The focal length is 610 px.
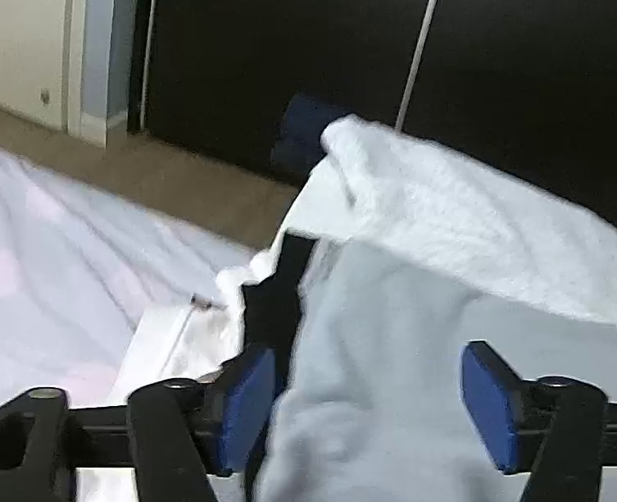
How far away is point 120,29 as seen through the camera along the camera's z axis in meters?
1.616

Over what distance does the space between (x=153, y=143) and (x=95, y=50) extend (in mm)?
343

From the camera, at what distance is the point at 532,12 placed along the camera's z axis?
50.16 inches

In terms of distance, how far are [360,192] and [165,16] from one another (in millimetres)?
1347

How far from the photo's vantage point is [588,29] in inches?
48.94

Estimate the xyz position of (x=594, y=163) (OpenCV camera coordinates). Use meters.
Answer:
(0.710, -0.212, 1.402)

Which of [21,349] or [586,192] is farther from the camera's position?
[586,192]

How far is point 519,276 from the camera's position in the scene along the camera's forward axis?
0.431 metres

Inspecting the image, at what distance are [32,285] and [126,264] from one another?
10.4 cm

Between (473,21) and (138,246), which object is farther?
(473,21)

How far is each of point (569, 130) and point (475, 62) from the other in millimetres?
285

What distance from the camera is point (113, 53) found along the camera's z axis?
1645 mm

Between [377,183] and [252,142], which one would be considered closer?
[377,183]

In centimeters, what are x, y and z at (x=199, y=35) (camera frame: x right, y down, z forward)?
(-30.7, -58.2, 159.4)

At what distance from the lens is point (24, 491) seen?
0.066 metres

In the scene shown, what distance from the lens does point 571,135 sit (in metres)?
1.389

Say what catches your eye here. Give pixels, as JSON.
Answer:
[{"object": "black garment", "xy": [274, 303]}, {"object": "pale grey folded garment", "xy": [432, 361]}]

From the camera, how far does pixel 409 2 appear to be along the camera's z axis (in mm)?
1365
